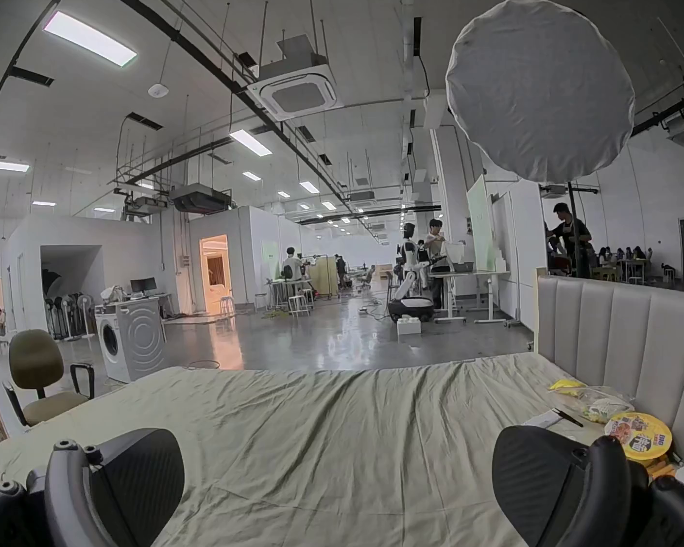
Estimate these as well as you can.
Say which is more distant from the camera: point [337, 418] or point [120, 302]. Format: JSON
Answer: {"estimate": "point [120, 302]"}
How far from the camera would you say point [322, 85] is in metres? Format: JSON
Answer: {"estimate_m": 2.96}
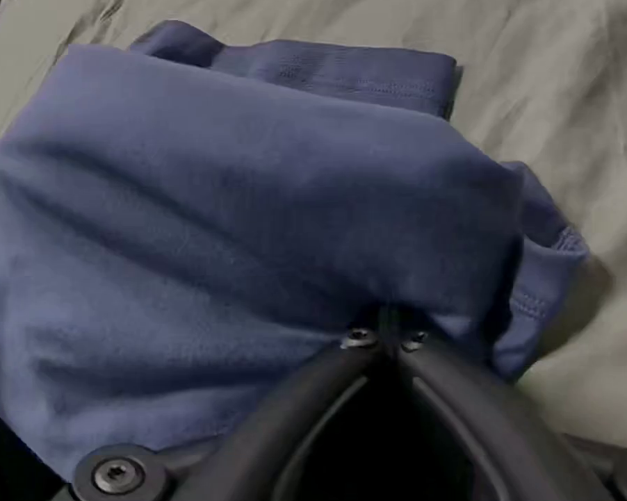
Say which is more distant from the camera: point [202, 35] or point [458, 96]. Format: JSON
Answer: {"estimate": "point [202, 35]"}
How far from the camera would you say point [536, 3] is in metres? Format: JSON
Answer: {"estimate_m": 0.11}
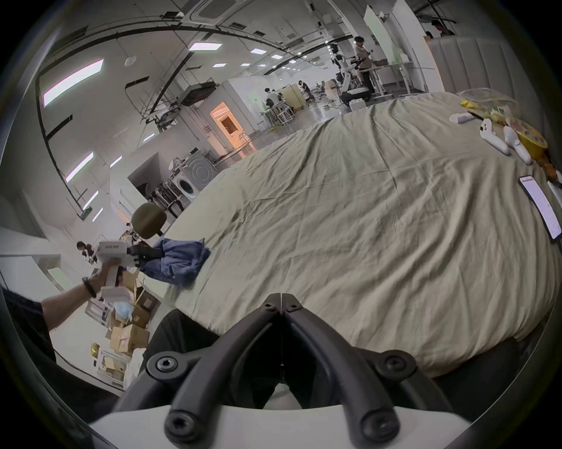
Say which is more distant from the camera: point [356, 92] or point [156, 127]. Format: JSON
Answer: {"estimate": "point [156, 127]"}
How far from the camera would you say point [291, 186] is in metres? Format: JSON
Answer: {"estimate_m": 0.47}
